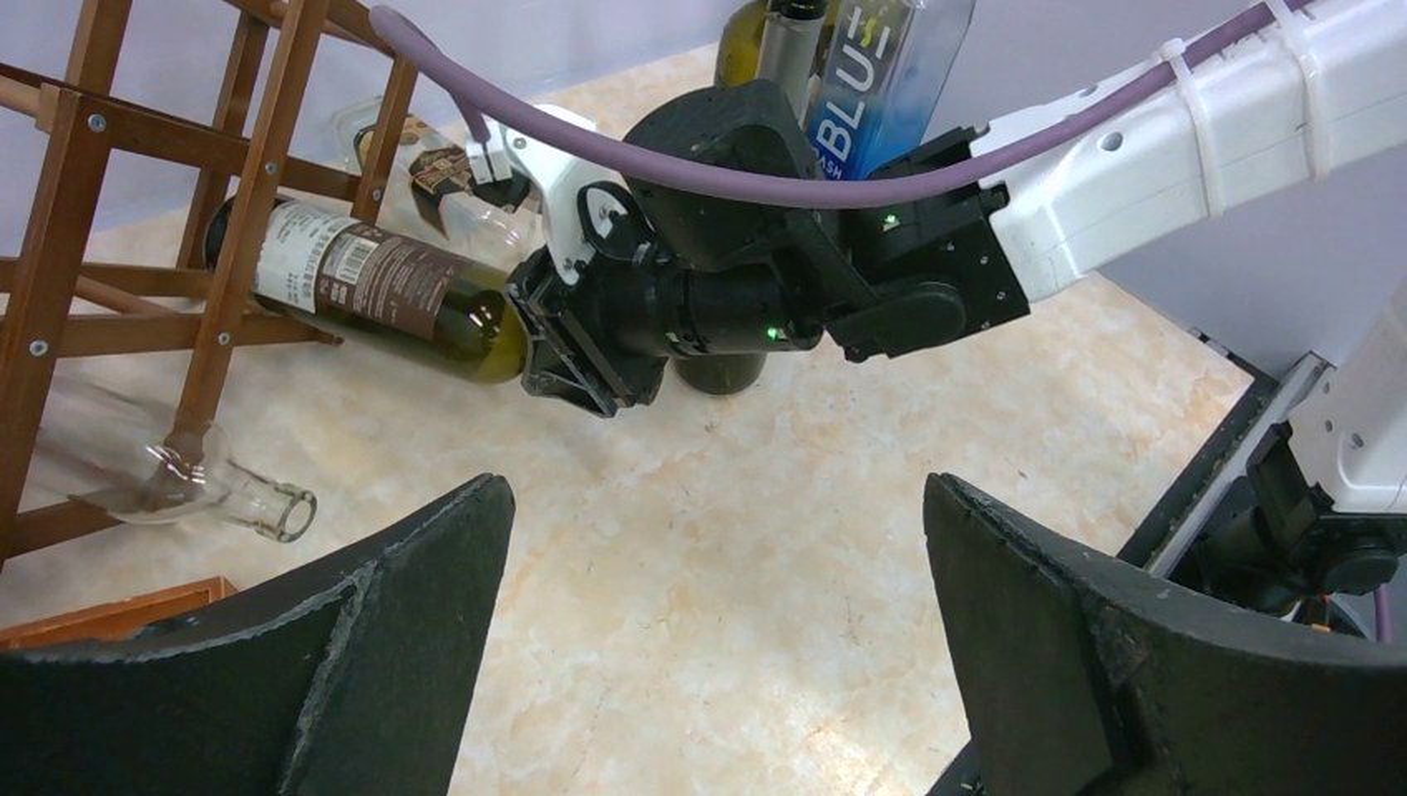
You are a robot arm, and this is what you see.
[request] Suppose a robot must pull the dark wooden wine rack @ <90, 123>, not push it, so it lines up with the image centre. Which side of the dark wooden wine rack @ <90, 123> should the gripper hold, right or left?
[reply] Right
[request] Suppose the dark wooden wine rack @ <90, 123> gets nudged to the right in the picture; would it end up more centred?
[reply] Yes
